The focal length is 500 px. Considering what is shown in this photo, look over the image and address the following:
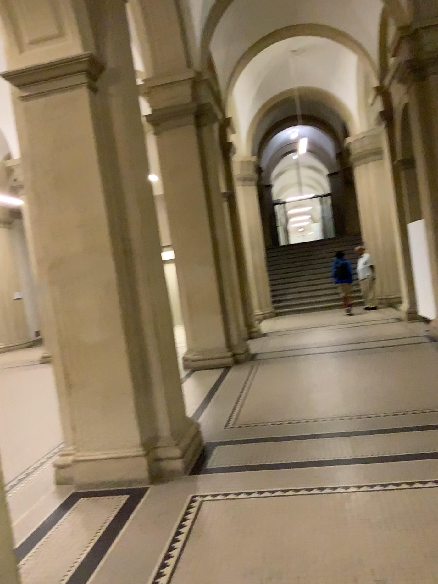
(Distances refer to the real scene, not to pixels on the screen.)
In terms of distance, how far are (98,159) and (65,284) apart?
3.23 ft

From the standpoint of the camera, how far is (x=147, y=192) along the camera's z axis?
4084 mm

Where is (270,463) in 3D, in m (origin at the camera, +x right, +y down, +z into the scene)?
(0.40, 1.32, 3.86)

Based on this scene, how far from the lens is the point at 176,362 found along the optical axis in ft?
14.5

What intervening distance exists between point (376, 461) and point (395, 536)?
100 centimetres

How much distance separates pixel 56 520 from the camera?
339cm

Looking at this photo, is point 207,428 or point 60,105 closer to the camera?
point 60,105

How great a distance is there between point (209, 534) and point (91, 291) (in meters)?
1.91

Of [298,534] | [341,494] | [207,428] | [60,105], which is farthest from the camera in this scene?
[207,428]

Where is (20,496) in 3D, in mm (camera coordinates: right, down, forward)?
(-1501, 1549, 3788)

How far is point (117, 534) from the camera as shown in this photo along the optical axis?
10.1 ft

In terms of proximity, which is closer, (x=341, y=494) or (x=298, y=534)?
(x=298, y=534)

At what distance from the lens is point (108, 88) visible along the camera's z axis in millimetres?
3879

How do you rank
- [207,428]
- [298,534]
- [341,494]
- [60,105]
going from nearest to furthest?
[298,534] < [341,494] < [60,105] < [207,428]

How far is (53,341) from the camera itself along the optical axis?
3.94m

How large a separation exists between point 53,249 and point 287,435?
2540 mm

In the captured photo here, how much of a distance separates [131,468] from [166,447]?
0.31 meters

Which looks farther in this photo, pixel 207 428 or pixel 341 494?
pixel 207 428

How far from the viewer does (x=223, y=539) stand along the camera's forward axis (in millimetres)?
2822

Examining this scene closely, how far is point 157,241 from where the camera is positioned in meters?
4.24

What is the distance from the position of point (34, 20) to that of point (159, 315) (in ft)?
7.86

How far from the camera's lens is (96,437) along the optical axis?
3880 mm

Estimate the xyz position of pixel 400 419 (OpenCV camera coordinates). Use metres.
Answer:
(1.59, 1.11, 4.40)
